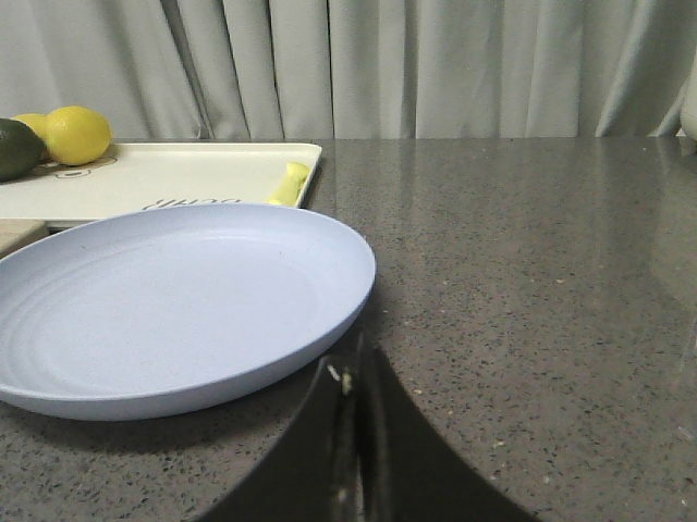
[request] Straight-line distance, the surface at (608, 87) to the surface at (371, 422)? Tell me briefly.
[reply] Approximately 28.9 in.
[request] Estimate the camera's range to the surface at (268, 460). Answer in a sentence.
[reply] It's about 3.0 in away.
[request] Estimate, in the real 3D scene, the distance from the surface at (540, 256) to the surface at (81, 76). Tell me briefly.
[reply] Looks like 26.2 in.
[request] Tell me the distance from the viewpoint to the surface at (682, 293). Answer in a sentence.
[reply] Its depth is about 13.1 in.
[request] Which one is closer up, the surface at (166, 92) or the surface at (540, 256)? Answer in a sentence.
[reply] I'd say the surface at (540, 256).
